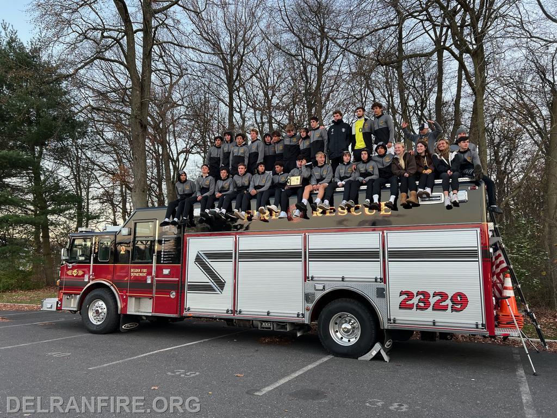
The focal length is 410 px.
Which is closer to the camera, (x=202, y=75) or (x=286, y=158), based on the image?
(x=286, y=158)

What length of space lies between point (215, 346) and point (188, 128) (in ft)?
54.8

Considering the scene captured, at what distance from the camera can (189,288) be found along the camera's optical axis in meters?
8.84

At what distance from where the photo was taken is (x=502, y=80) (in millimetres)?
12594

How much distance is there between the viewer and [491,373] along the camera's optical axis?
6254 mm

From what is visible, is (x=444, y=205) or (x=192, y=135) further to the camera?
(x=192, y=135)

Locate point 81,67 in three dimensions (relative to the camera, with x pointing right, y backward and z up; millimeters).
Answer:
(-7499, -15477, 5389)

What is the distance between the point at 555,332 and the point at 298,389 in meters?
6.91

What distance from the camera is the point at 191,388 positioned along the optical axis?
5441 millimetres

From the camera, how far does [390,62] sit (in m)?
12.6

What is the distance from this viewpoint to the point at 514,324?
20.1 ft

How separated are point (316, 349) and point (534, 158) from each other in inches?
356

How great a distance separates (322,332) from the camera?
738cm

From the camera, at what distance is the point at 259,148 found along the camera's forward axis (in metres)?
10.5

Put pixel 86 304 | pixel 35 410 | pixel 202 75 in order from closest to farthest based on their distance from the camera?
pixel 35 410 < pixel 86 304 < pixel 202 75

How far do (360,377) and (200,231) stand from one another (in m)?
4.65

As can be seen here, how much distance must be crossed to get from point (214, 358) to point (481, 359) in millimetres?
4703

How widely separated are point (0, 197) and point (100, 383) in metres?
19.1

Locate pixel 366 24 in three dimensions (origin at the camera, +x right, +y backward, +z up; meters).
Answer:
(2.75, -12.66, 5.73)

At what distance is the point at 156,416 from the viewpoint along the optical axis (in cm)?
448

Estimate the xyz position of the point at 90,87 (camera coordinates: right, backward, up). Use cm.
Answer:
(-843, -1827, 546)

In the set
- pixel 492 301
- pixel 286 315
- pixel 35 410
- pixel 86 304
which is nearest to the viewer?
pixel 35 410
